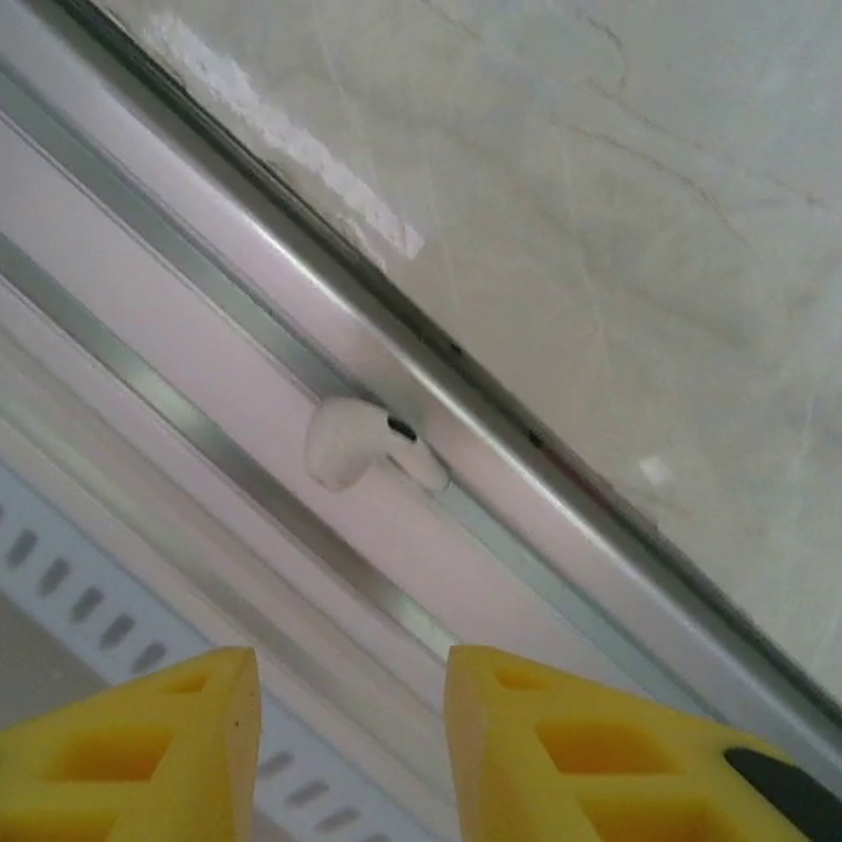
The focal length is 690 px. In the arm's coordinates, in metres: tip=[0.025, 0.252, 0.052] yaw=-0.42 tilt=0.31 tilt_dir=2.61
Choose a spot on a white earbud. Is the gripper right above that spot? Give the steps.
White earbud: at (353, 434)
Where the gripper would land: (417, 518)
Offset right in the image ≈ -0.011 m
Offset up in the image ≈ 0.018 m
Image right, in the arm's axes = (cos(yaw), sin(yaw)) = (cos(-0.42), sin(-0.42)) = (0.913, -0.408)
Image up, in the arm's axes = (-sin(yaw), cos(yaw)) = (0.408, 0.913)
Move = offset right × image right + offset up × image up = -0.011 × (0.913, -0.408) + 0.018 × (0.408, 0.913) = (-0.003, 0.021) m
Target = tip + move = (0.025, 0.252) + (-0.003, 0.021) = (0.022, 0.273) m
Distance to move = √((-0.003)² + 0.021²) = 0.021 m
Lined up (within 0.02 m)? 0.021 ≥ 0.02, so no
